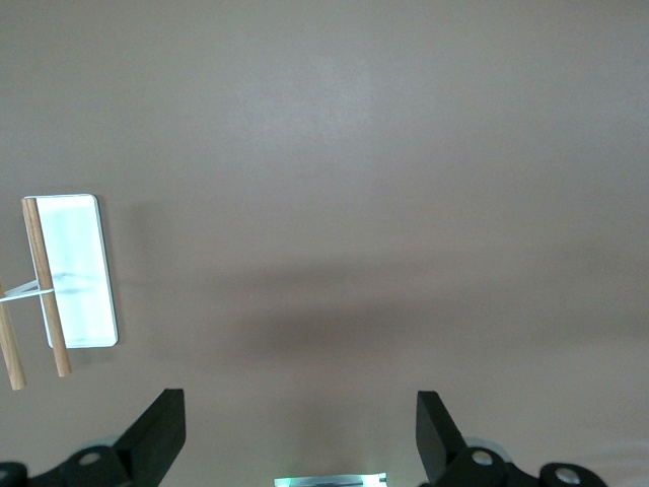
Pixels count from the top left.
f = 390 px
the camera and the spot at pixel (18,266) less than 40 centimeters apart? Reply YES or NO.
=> NO.
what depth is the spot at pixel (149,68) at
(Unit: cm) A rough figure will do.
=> Somewhere near 55 centimeters.
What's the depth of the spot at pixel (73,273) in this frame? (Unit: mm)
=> About 600 millimeters from the camera.
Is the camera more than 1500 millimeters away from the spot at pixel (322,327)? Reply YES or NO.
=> NO.
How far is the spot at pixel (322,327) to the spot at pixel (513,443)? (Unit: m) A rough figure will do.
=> Estimated: 0.39 meters.
